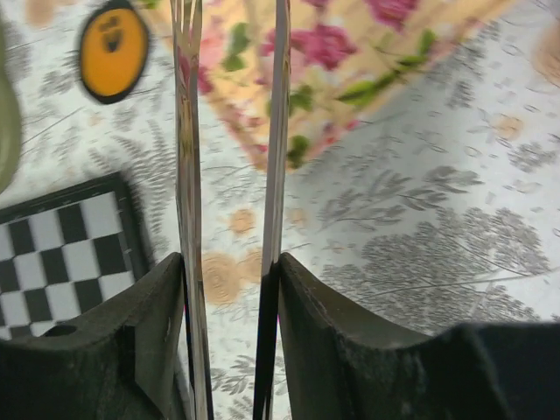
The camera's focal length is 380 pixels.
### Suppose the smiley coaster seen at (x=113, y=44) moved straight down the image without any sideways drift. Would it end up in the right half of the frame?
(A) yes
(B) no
(B) no

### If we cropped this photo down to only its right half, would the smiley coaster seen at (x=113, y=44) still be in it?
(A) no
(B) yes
(A) no

